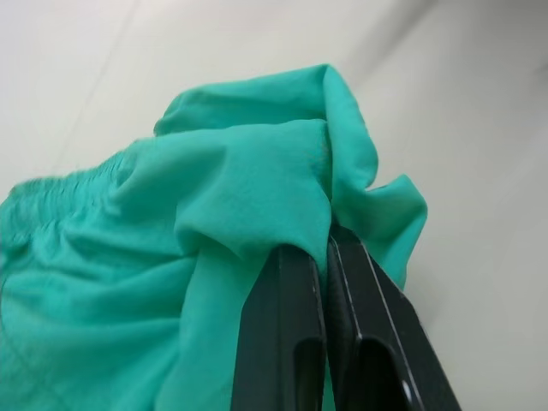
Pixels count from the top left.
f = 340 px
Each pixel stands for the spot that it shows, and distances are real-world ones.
Q1. Measure how far the spot at pixel (533,80) and the spot at pixel (175,104) are from each other.
A1. Approximately 17.0 cm.

Q2. Which is nearer to us in this shot, the spot at pixel (195,139) or the spot at pixel (175,104)?
A2. The spot at pixel (195,139).

Q3. Depth estimate for the spot at pixel (533,80), please.
A3. Approximately 16.3 cm.

Q4. distance camera the spot at pixel (259,166)
A4. Approximately 9.0 cm.

Q5. Depth estimate for the spot at pixel (262,156), please.
A5. Approximately 9.1 cm.

Q6. From the camera, how far is the spot at pixel (233,235)?
A6. Approximately 8.5 cm.

